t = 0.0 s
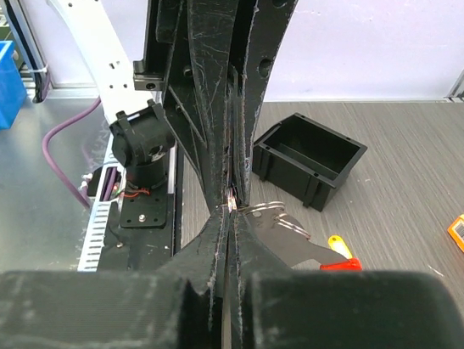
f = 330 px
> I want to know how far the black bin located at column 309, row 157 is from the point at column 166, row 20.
That's roughly 50.2 centimetres.
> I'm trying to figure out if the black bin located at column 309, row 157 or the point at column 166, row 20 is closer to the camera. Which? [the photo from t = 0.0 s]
The point at column 166, row 20 is the nearer one.
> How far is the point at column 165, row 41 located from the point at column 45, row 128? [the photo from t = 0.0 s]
It comes to 58.7 centimetres.
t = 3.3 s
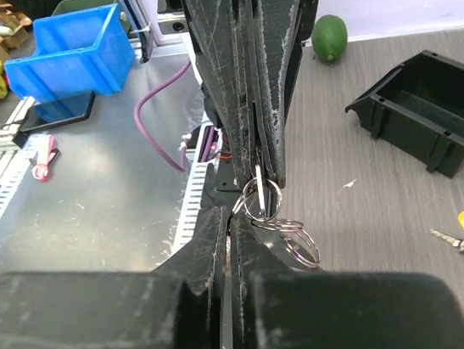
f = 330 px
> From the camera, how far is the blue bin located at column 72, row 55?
Around 60.9 centimetres.
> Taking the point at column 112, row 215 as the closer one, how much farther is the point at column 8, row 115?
161.1 centimetres, approximately.
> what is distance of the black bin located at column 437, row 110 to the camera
It's roughly 49.0 centimetres from the lens.
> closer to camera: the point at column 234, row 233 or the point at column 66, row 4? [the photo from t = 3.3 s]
It's the point at column 234, row 233.
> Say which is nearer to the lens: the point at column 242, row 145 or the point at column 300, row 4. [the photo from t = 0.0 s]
That's the point at column 242, row 145.
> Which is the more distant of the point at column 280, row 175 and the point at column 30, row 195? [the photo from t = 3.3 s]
The point at column 30, row 195, I'd say.
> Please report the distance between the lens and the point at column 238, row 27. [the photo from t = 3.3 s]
I'd say 11.5 centimetres.
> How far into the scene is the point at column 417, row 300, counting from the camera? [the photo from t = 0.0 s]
About 3.3 centimetres from the camera.
